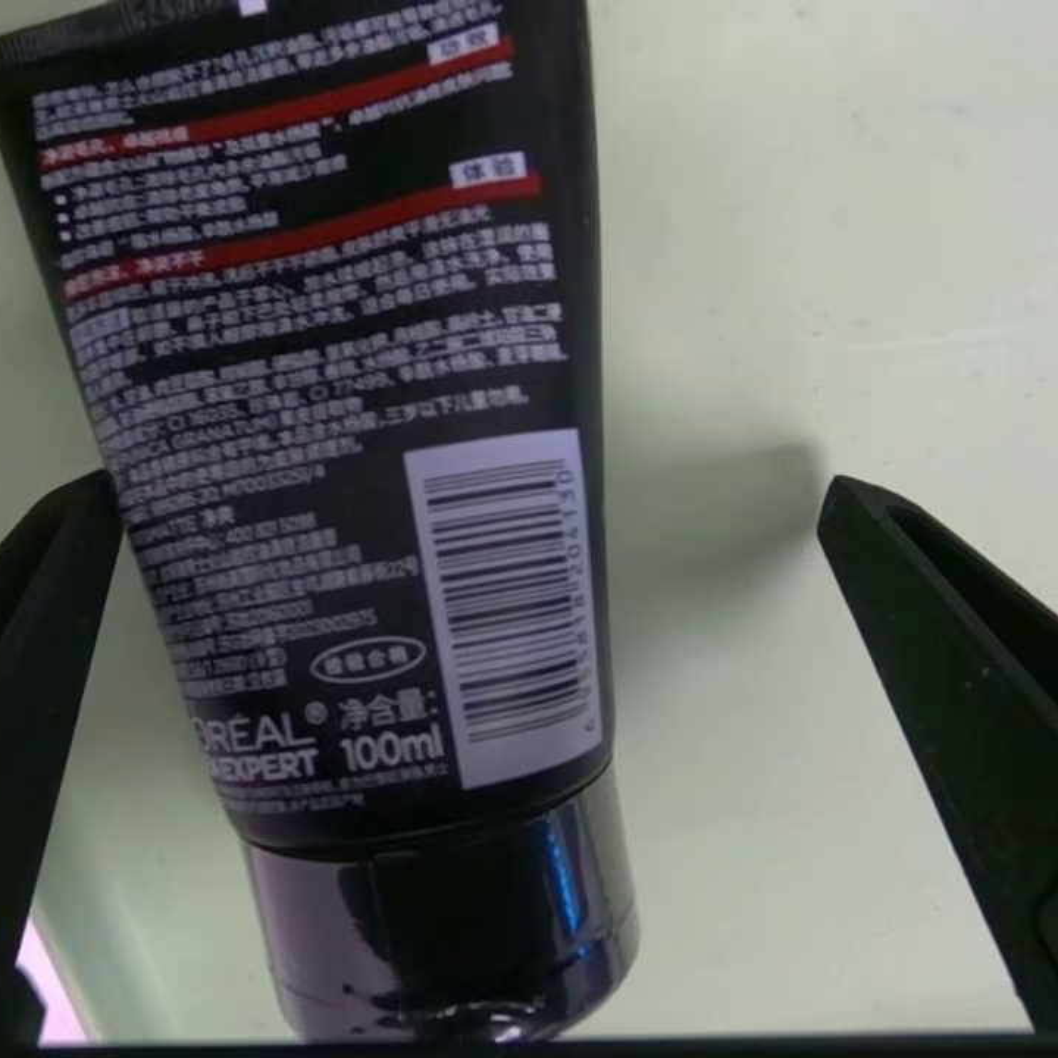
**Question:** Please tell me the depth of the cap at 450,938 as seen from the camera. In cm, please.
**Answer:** 10.2cm, roughly.

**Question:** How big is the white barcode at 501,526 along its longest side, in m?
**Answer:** It's about 0.036m long.

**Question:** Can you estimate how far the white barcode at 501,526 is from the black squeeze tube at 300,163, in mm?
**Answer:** Roughly 49mm in a straight line.

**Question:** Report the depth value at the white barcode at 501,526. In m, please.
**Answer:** Estimated at 0.102m.

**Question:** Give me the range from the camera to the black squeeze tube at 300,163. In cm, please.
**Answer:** Approximately 11.2cm.

